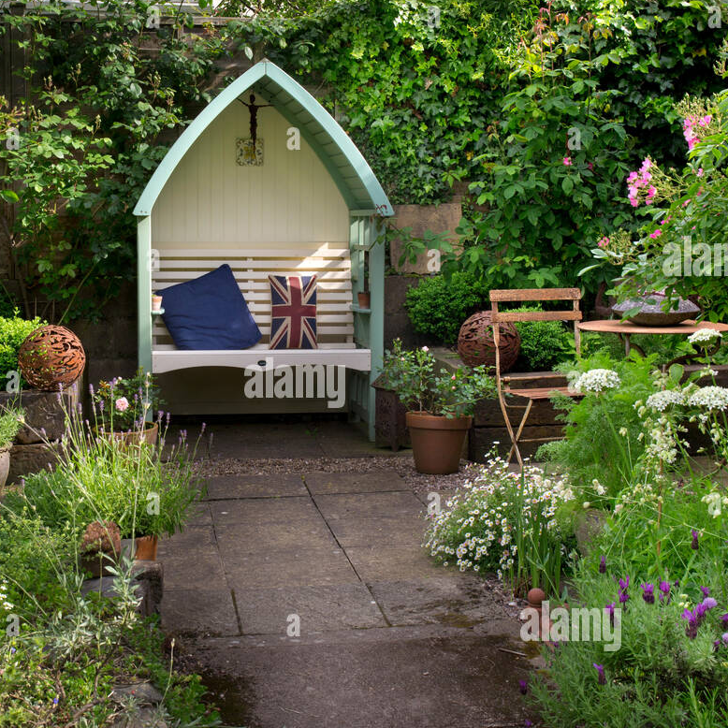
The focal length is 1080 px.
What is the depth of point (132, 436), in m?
6.078
